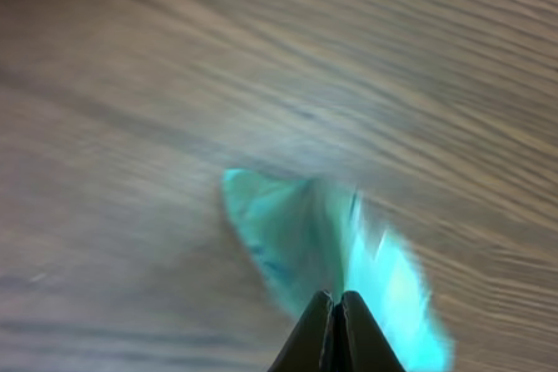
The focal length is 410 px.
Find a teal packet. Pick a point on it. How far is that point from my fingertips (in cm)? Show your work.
Where the fingertips would meet: pixel (334, 313), depth ≈ 9.5 cm
Teal packet: pixel (320, 246), depth ≈ 21.9 cm
Forward = object depth - fingertip depth = 21.9 - 9.5 = 12.4 cm
Right of the fingertips ≈ -0.8 cm
Down from the fingertips ≈ 1.0 cm
Distance = sqrt(forward^2 + right^2 + down^2) = sqrt(12.4^2 + (-0.8)^2 + 1.0^2) = 12.5 cm
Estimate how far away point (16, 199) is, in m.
0.20
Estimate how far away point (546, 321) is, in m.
0.25
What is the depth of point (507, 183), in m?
0.25
